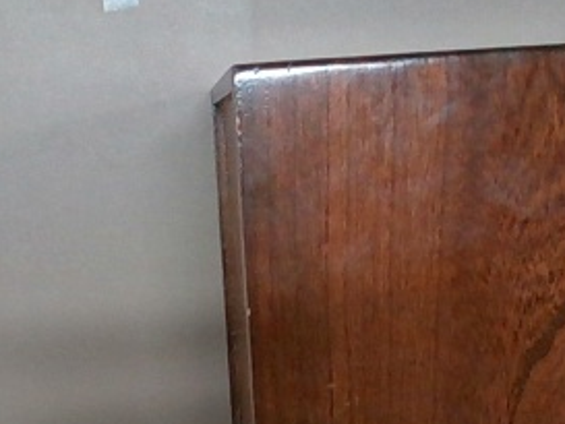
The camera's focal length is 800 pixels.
What is the distance between the camera and the spot at (441,137)? Measure in mm. Digits only.
Answer:
382
At which pixel can you see the glossy reddish-brown wooden box, and how far away, in mm?
Answer:
(514,350), 395 millimetres
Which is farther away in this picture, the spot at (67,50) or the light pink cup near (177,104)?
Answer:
not in view
Let me check the distance from the spot at (458,65) to the spot at (94,404). Measure in mm. Digits only.
Answer:
362
